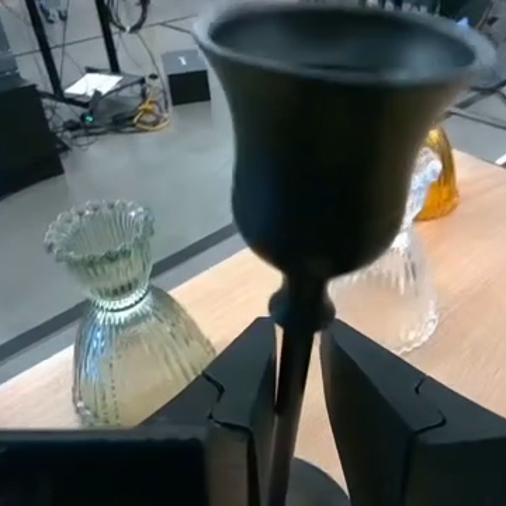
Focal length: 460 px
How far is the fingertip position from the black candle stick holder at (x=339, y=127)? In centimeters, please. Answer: 6.3
